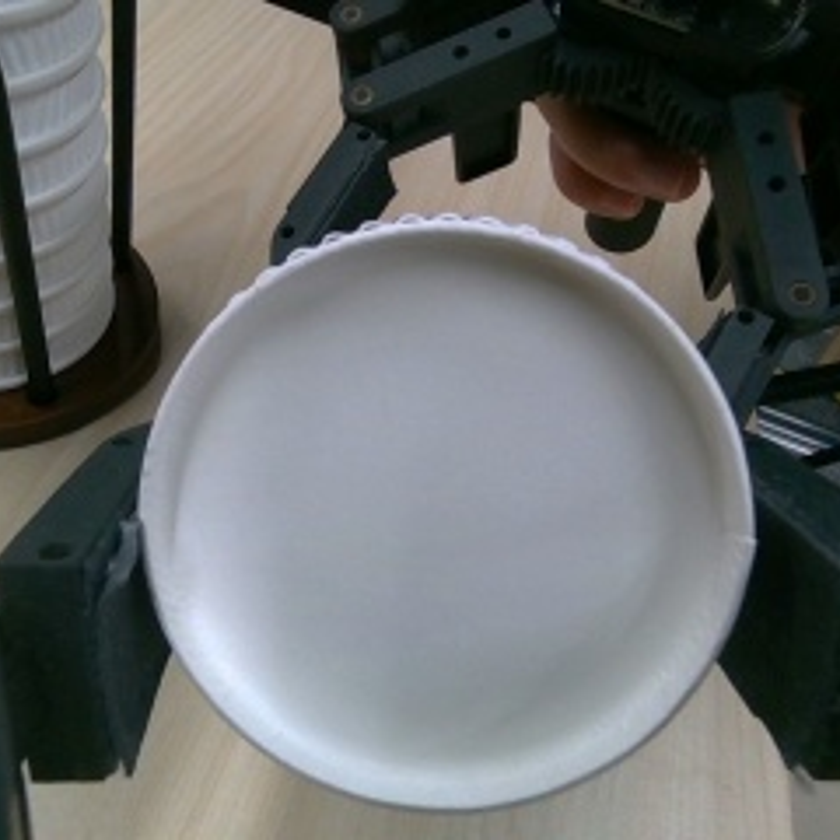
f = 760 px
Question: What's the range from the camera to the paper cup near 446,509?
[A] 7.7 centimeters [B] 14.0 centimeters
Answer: A

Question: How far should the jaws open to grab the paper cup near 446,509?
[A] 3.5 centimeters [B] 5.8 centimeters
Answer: B

